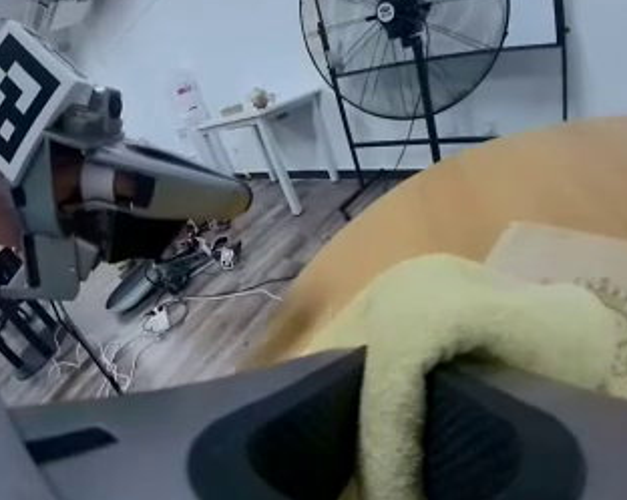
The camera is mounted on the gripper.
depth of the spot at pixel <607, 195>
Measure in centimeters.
Approx. 22.7 cm.
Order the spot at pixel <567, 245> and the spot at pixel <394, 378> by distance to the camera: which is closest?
The spot at pixel <394, 378>.
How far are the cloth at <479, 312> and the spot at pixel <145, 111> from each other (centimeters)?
Approx. 467.1 cm.
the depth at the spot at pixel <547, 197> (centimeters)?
Approx. 26.9 cm.
